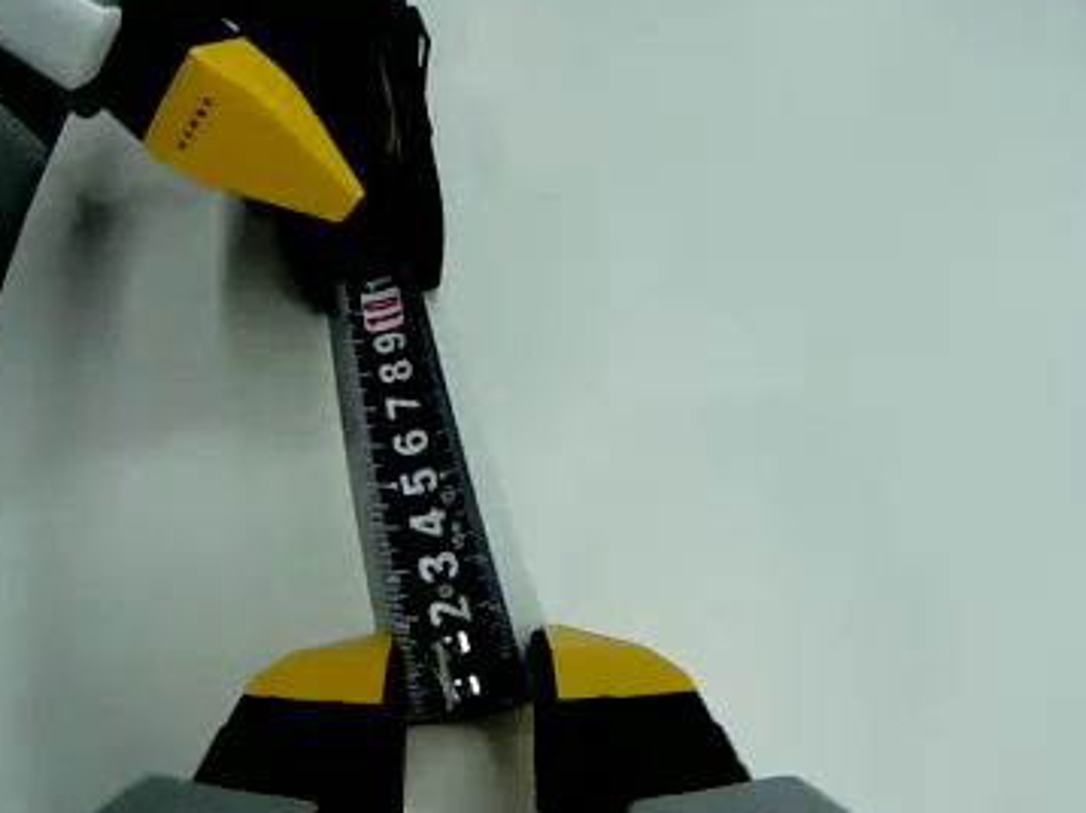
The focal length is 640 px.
Input: What width must the gripper clear to close on the tape measure (cm)?
Output: Approx. 2.4 cm
Input: What distance separates the tape measure from the camera (cm)?
Output: Approx. 12.0 cm
